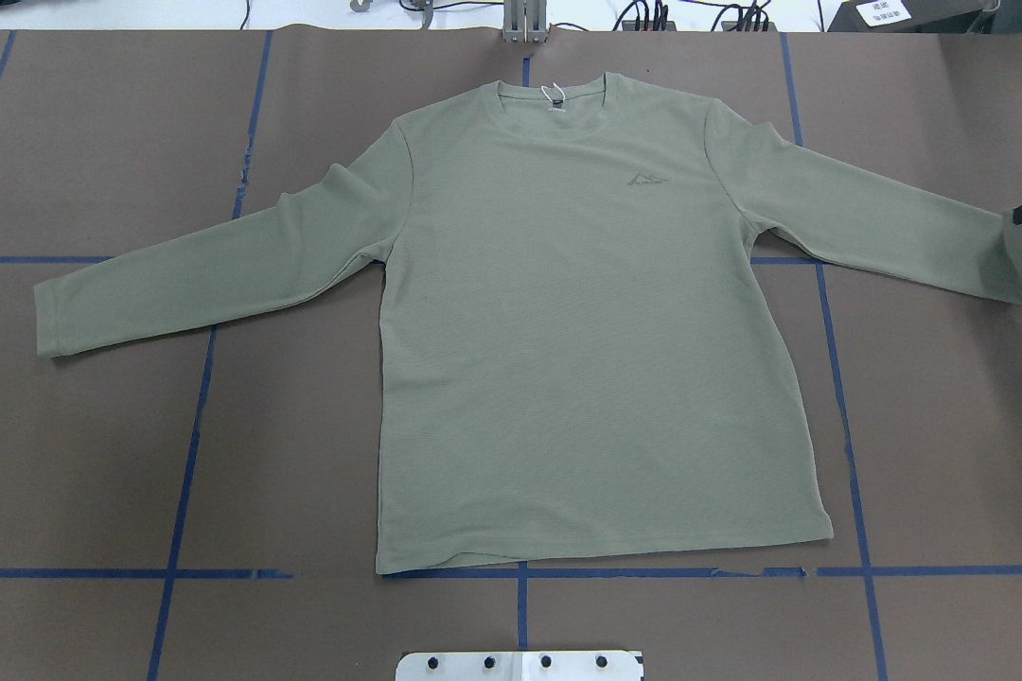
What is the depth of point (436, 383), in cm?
83.1
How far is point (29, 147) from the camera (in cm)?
95.2
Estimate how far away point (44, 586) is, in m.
0.74
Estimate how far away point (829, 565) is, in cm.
76.5
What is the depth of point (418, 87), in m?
1.00
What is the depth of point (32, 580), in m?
0.75
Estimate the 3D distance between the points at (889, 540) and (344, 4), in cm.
121.2
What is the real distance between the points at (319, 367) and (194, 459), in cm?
17.9
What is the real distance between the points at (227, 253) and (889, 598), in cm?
93.0
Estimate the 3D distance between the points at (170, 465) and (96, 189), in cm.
42.6
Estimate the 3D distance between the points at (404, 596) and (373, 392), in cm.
24.5
